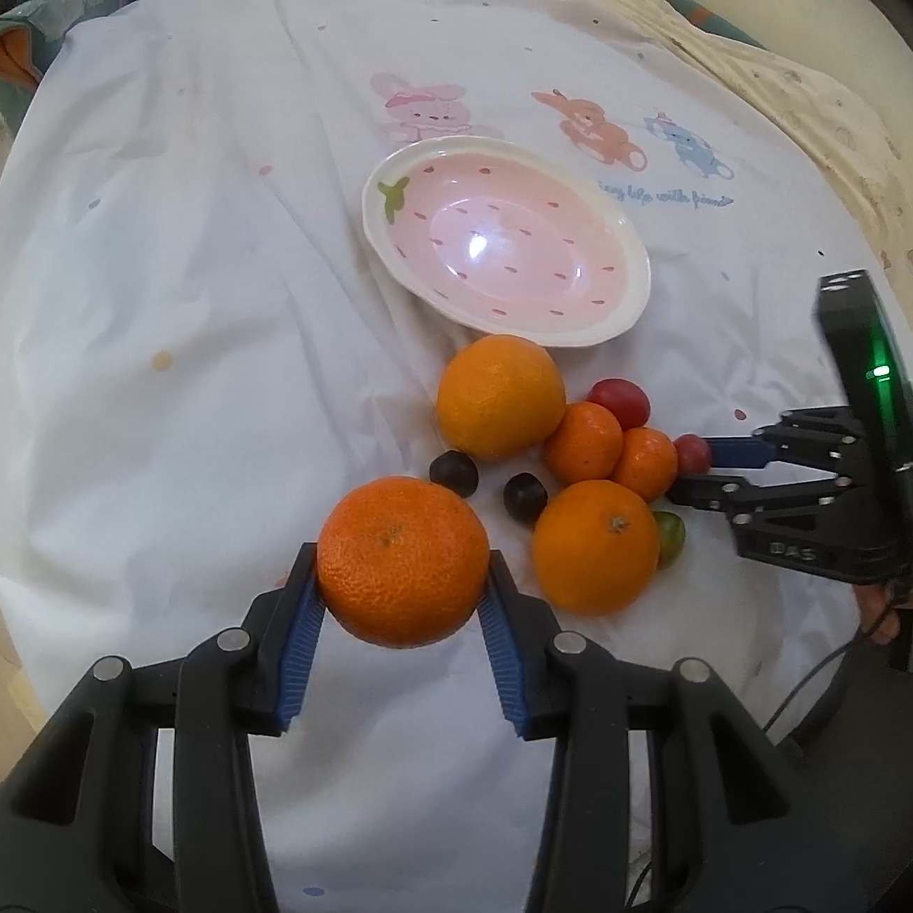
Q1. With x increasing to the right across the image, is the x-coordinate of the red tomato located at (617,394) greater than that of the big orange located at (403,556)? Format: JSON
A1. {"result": "yes"}

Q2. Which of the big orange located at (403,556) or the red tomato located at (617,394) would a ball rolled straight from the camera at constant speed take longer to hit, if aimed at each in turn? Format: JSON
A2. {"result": "the red tomato"}

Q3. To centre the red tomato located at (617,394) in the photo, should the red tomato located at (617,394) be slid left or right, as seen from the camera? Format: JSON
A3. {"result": "left"}

